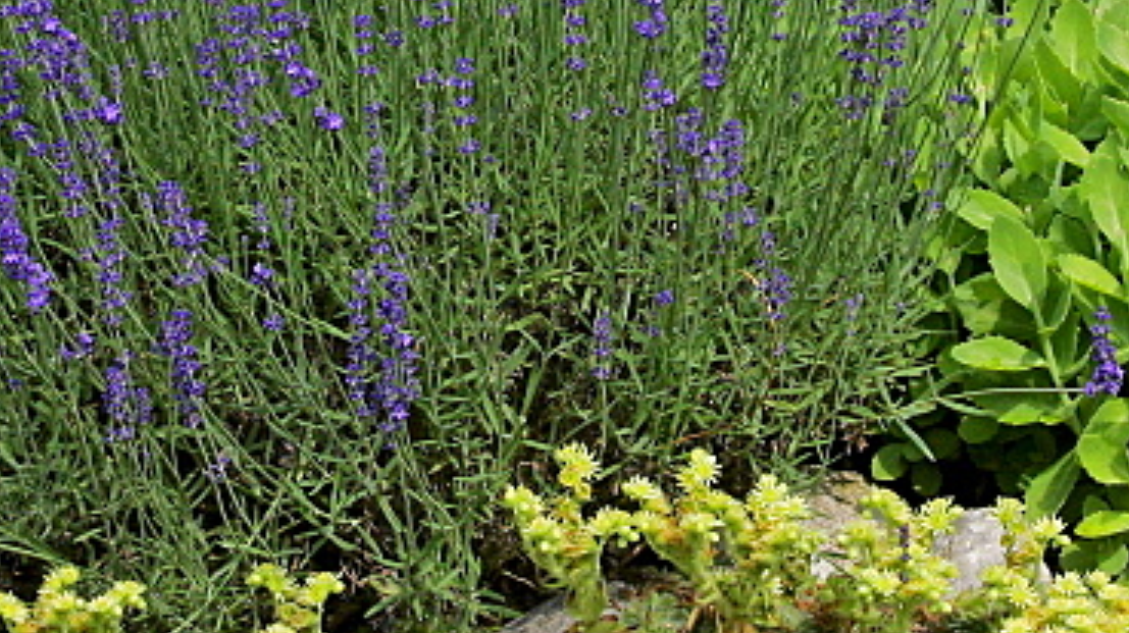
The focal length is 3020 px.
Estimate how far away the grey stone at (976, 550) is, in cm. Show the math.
Opposite edges: (956, 512), (986, 581)
Actual size: about 8.6 cm
Size in pixels = sqrt((986 - 956)^2 + (581 - 512)^2) = 75 px
Distance = focal length * actual size / size in pixels = 3020 * 8.6 / 75 = 346.3 cm
